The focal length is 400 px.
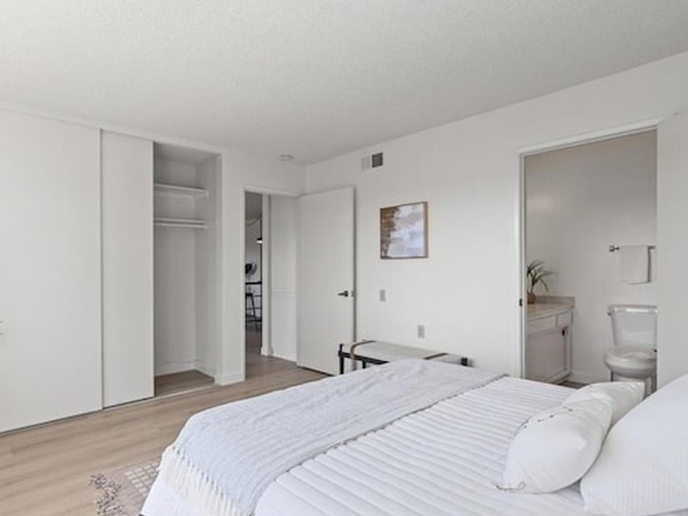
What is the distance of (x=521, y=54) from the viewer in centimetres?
252

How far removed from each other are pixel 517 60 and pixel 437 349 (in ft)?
7.60

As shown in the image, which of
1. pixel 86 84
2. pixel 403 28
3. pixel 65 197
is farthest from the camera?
pixel 65 197

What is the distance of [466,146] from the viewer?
3.57m

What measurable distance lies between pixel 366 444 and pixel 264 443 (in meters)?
0.33

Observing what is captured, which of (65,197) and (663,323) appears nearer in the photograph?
(663,323)

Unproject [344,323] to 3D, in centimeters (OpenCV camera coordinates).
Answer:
(-2, 72, 441)

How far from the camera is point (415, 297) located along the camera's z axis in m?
3.90

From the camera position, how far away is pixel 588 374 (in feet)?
14.1

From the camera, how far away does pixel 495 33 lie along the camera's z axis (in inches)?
89.7

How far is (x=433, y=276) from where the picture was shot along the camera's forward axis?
3.76 meters

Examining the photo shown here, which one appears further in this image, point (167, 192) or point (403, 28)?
point (167, 192)

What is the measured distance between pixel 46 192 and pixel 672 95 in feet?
14.2

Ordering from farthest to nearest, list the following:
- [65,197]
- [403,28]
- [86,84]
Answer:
[65,197] → [86,84] → [403,28]

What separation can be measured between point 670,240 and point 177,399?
3.84 meters

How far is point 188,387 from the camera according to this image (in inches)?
156

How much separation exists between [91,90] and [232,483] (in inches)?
109

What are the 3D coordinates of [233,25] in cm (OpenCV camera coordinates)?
(-57, -118, 205)

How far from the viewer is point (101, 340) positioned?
3.24 meters

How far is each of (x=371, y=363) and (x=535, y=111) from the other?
2.39m

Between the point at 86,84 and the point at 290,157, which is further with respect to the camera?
the point at 290,157

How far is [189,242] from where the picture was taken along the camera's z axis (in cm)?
466

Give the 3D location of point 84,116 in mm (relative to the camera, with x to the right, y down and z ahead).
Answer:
(-2094, -1139, 3098)
